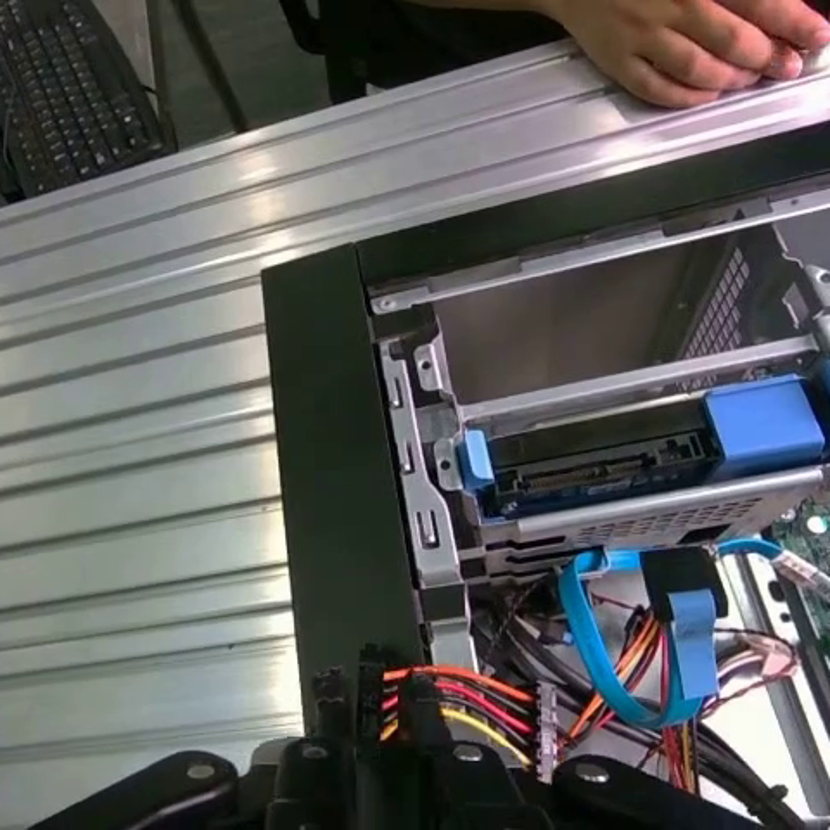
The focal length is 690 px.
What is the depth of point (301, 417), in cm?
22.0
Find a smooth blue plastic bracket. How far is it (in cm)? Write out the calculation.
Pixel: (761, 424)
Endpoints: (717, 435), (815, 415)
Size in pixels = √((815 - 717)² + (435 - 415)²) = 100 px
True size ≈ 2.7 cm
Distance from the camera = focal length × true size / size in pixels = 690 × 2.7 / 100 = 18.6 cm
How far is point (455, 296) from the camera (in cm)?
23.3
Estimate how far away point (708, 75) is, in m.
0.414
